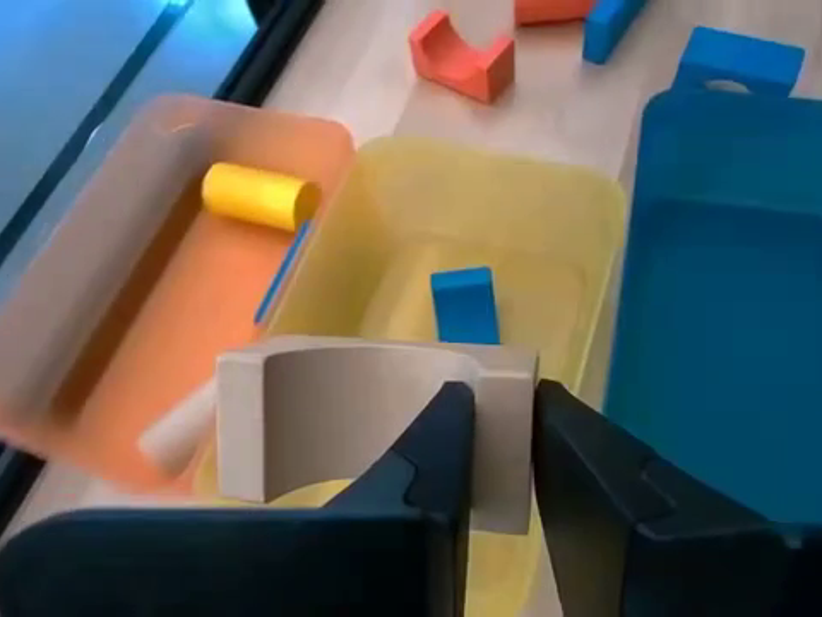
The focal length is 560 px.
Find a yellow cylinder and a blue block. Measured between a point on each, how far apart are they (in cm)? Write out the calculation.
Yellow cylinder: at (256, 194), depth ≈ 30.3 cm
Blue block: at (463, 304), depth ≈ 26.4 cm
Offset in the image plane ≈ 12.7 cm
Depth offset = 30.3 - 26.4 = 3.9 cm
Straight-line distance = √(offset in the image plane² + depth offset²) = √(12.7² + 3.9²) = 13.3 cm
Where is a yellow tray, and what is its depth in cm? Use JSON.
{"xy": [579, 196], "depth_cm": 24.9}
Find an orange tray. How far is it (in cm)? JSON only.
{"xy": [91, 309], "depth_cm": 28.9}
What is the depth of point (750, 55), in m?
0.300
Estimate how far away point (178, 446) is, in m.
0.251
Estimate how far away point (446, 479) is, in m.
0.068
